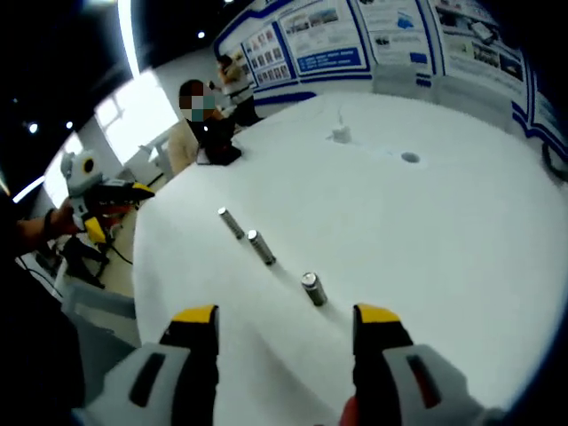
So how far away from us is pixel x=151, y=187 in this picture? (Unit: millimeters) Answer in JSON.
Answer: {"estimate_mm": 3333}
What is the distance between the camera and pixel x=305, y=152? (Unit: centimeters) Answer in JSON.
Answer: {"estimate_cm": 41.4}
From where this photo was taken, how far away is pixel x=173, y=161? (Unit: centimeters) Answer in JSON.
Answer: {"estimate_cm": 84.7}
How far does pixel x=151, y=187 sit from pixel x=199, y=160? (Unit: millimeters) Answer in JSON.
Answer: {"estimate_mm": 3901}
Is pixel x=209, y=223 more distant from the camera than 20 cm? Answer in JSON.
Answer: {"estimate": true}
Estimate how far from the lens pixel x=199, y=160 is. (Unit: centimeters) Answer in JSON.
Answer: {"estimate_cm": 60.1}
